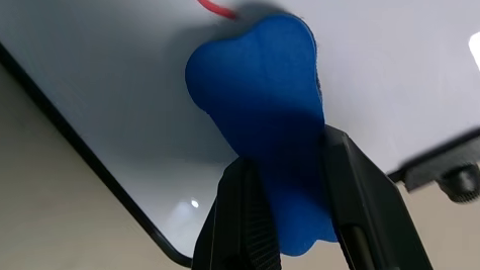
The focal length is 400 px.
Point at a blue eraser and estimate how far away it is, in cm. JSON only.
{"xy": [254, 80], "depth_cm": 12.1}
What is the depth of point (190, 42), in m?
0.141
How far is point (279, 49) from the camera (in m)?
0.117
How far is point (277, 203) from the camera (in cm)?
13.3
